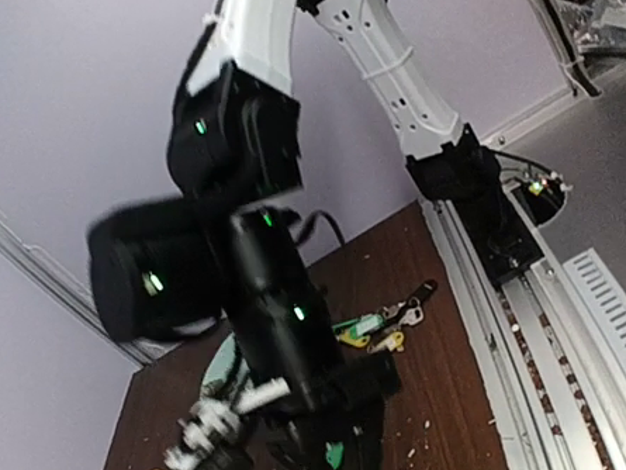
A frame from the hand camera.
Does the surface at x=40, y=242 appear deeper in the image than the surface at x=498, y=314? yes
Does the surface at x=448, y=322 appear deeper in the image than the surface at x=184, y=314? yes
Does the surface at x=318, y=41 appear deeper in the image than the surface at x=189, y=434? yes
Based on this photo, what's the distance between the surface at x=189, y=434 and the surface at x=40, y=242? (in centimeters) 81.2
how far away is the surface at x=585, y=237 from the camera in this shot
(in centimeters) 46.1
